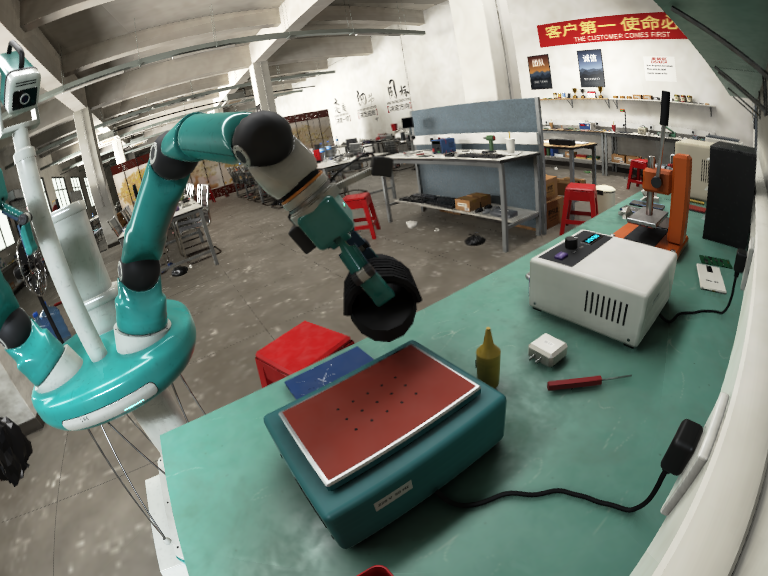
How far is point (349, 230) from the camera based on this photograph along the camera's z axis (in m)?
0.41

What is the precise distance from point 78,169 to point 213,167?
42.854ft

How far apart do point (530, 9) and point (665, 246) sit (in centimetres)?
767.4

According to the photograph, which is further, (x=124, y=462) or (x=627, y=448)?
(x=124, y=462)

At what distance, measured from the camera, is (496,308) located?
71.1 centimetres

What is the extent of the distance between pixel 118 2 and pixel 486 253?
20.982 ft

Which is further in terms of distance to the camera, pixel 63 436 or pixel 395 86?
pixel 395 86

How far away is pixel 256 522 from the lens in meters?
0.35

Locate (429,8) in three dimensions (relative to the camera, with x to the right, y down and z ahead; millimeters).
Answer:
(1192, -7323, 7498)

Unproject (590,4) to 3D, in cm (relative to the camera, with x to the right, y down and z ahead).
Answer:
(381.0, -523.1, 447.1)

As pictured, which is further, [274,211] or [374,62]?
[374,62]

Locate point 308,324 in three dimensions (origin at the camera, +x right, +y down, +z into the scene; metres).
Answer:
(-0.312, 0.151, 1.472)

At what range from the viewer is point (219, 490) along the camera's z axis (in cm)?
39.9

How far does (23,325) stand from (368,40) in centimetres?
1226.1

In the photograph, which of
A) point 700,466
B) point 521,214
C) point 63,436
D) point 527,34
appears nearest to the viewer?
point 700,466

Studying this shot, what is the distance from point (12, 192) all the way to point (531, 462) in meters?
12.35

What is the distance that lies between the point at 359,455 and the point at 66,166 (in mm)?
20633

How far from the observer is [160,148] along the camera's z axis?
0.50 m

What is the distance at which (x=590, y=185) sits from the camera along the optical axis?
117.23 inches

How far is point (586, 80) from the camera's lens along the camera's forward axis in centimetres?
537.5

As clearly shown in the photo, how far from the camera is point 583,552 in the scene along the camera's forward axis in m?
0.26

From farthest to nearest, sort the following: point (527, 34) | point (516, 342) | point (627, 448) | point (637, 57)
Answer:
1. point (527, 34)
2. point (637, 57)
3. point (516, 342)
4. point (627, 448)

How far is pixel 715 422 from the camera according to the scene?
0.18 m
